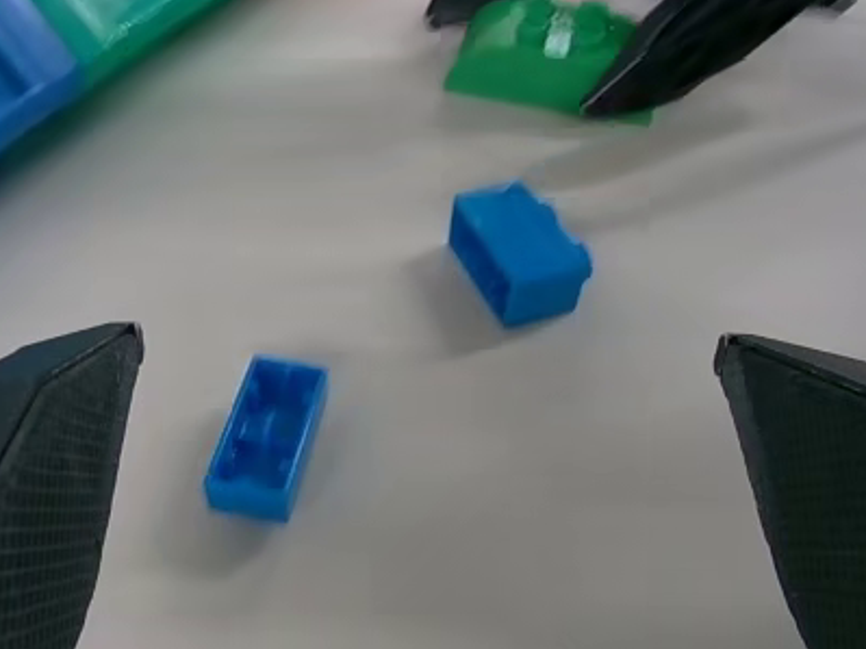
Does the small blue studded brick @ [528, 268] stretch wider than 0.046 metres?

no

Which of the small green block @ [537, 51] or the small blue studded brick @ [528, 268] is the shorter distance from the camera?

The small blue studded brick is nearer.

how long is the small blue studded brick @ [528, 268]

It's about 0.036 metres long.

